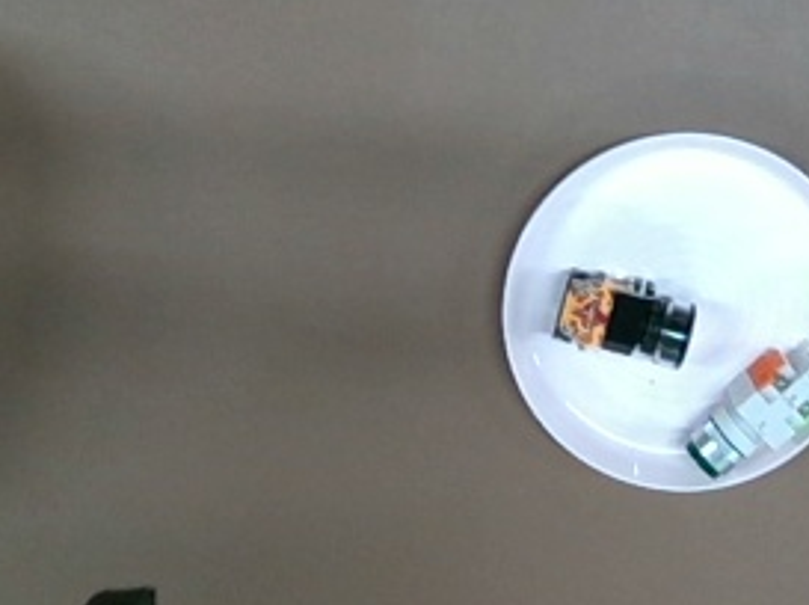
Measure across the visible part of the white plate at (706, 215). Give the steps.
Actual size ≈ 18.3 cm
Edge pixels: (686, 134), (686, 490)
Apparent size = 490 − 134 = 356 px
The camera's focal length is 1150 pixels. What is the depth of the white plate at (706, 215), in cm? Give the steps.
Depth = focal length × actual size / apparent size = 1150 × 18.3 / 356 = 59.1 cm
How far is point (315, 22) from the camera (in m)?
0.579
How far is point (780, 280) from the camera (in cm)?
58.9
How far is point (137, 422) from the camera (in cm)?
60.5
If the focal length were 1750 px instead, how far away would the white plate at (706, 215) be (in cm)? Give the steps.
Depth = focal length × actual size / apparent size = 1750 × 18.3 / 356 = 90.0 cm
